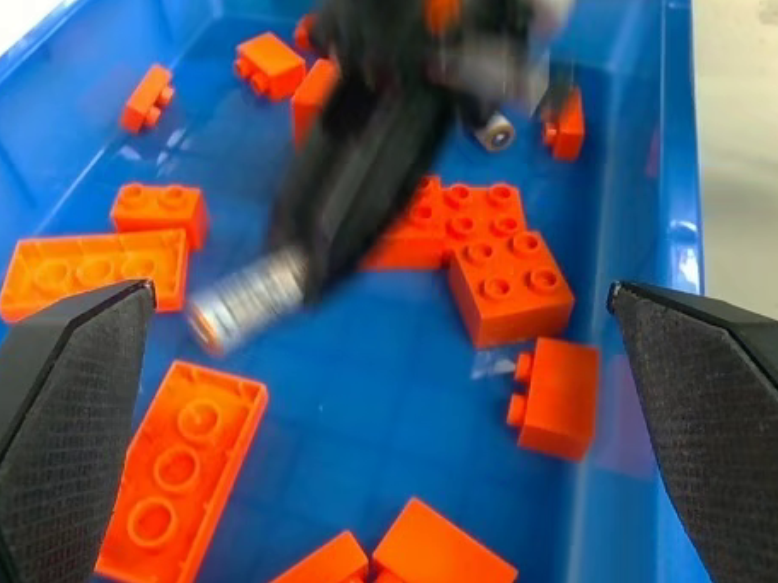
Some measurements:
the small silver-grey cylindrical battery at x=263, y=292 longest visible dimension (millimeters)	34
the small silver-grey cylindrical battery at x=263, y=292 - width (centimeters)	1.6
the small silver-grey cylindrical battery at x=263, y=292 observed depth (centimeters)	17.7
